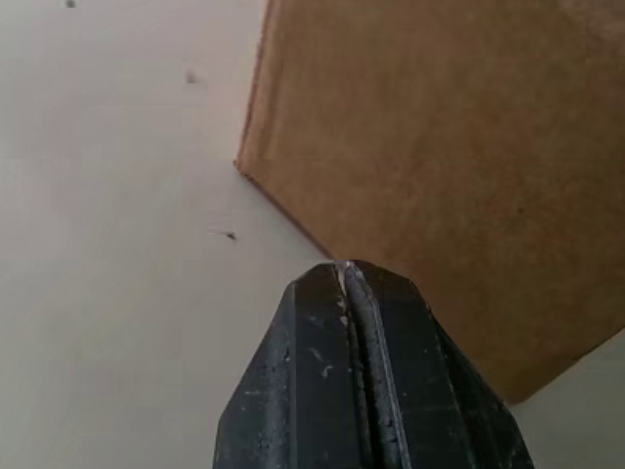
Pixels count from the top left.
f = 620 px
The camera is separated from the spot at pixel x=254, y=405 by 6.7 cm.
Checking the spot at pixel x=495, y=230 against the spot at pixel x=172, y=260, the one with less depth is the spot at pixel x=495, y=230.
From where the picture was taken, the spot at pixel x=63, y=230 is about 10.7 cm away.
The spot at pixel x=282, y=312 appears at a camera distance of 8.4 cm.
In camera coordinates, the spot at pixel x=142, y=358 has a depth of 9.9 cm.
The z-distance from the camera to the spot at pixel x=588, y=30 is 6.3 cm.
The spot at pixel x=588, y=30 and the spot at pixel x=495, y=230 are 3.1 cm apart.
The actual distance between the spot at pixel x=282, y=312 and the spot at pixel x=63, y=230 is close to 4.7 cm.
